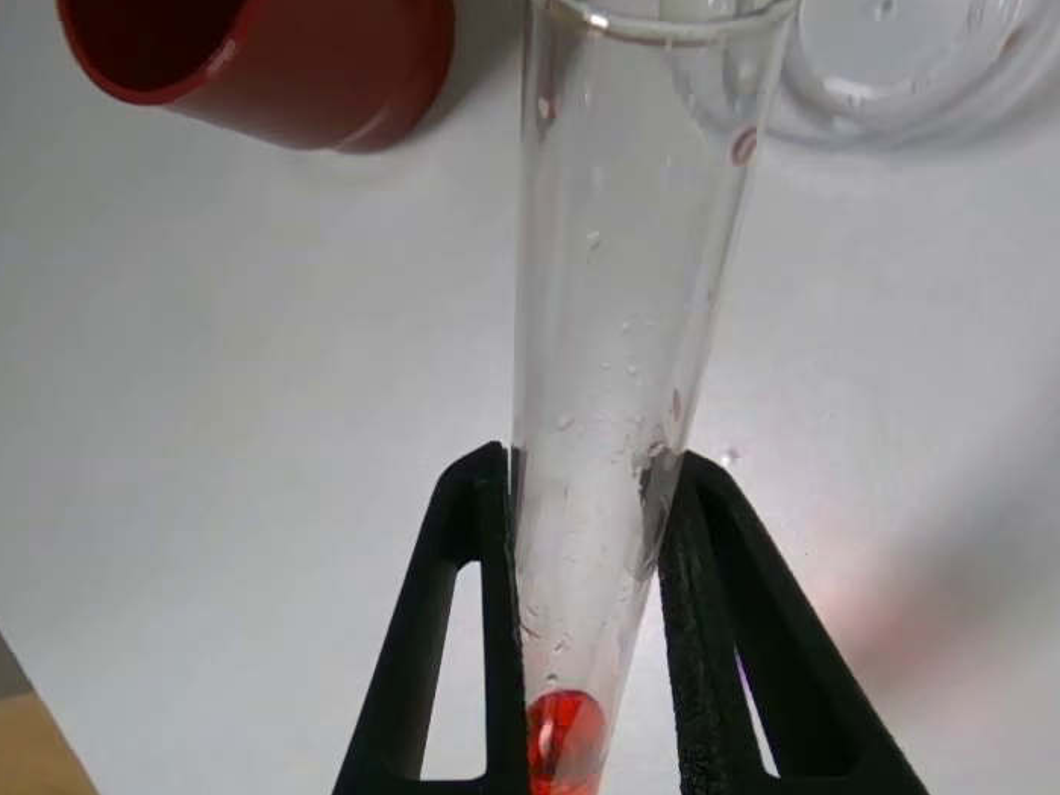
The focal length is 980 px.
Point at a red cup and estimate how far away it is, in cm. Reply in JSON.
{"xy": [302, 58], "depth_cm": 26.1}
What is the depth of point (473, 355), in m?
0.322
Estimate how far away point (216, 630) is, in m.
0.391
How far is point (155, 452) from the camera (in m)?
0.402
